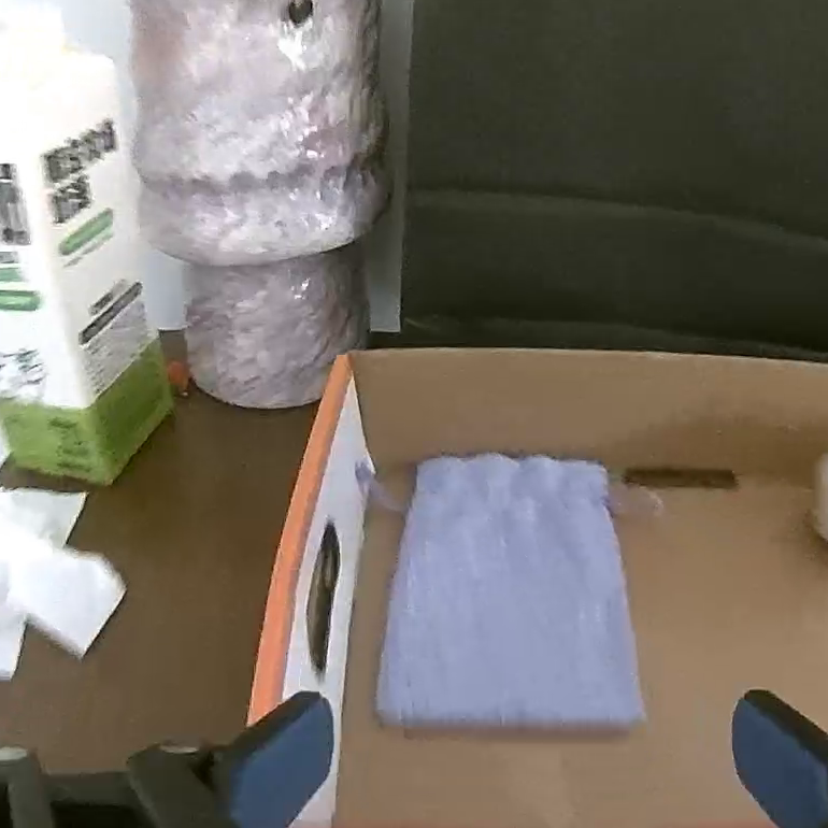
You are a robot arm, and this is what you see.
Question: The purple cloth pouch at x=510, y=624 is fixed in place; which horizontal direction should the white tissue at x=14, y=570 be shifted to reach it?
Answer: right

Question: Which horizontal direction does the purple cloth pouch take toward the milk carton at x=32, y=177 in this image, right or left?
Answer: left

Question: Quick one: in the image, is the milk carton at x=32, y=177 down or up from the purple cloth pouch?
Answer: up

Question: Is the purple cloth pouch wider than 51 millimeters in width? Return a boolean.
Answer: True

